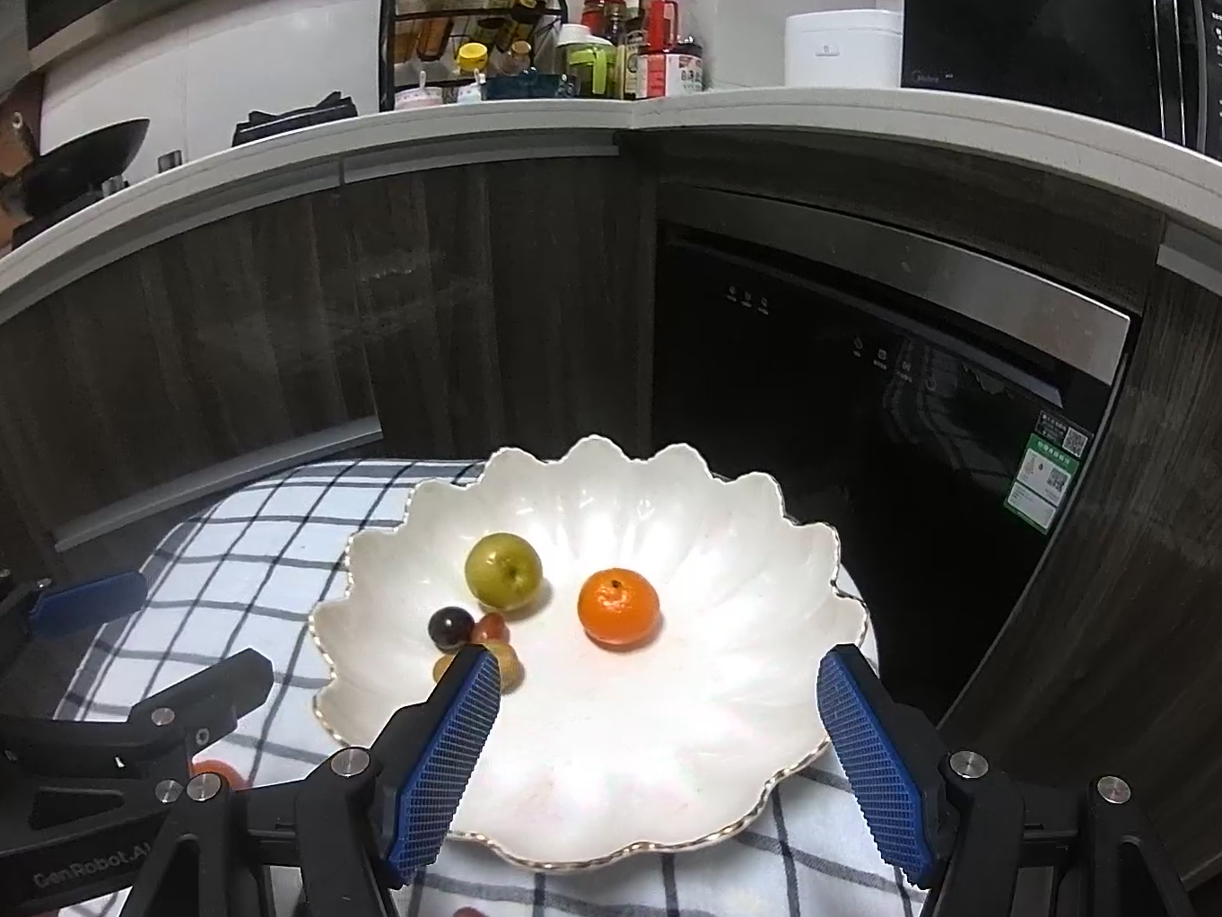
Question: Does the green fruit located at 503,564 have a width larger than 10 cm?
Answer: Nope.

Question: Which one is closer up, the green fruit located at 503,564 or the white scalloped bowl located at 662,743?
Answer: Pretty sure it's the white scalloped bowl.

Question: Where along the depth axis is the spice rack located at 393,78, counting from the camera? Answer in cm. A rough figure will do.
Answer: That's 66 cm.

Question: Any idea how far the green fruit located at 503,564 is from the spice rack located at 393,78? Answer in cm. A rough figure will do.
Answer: ~91 cm

